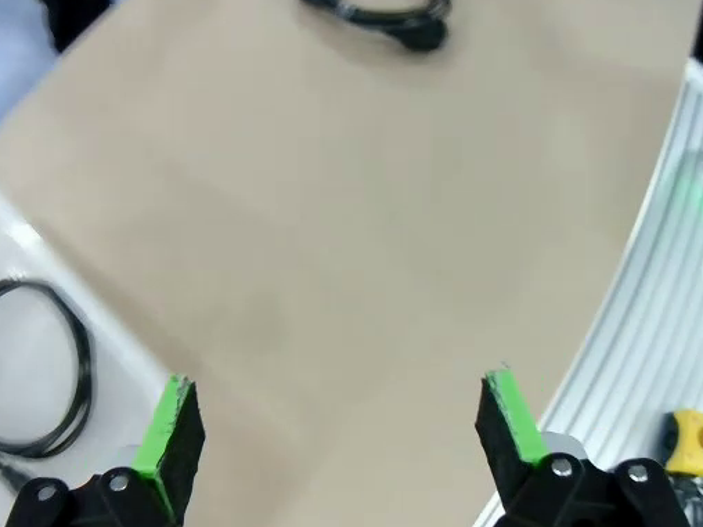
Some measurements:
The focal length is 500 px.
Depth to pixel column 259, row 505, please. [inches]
14.2 in
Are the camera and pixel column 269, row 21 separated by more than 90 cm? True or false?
false
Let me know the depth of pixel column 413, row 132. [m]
0.453 m
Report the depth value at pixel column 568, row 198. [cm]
45.3 cm
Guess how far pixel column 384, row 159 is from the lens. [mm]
443 mm
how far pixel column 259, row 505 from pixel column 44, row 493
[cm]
31.0 cm
